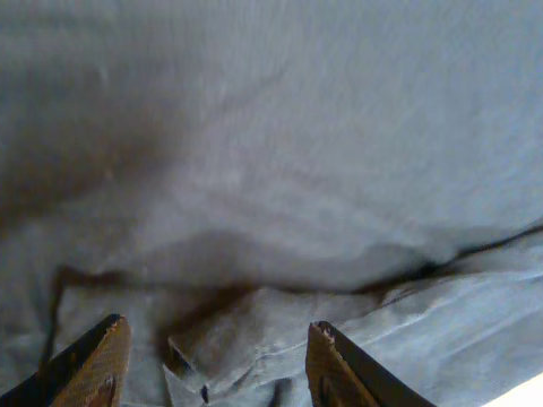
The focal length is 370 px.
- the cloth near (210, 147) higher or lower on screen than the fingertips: higher
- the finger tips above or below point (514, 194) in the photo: below
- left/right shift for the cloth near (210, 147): 0.3 cm to the left
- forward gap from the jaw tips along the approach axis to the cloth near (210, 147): 7.2 cm
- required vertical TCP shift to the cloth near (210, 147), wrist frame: 2.8 cm up
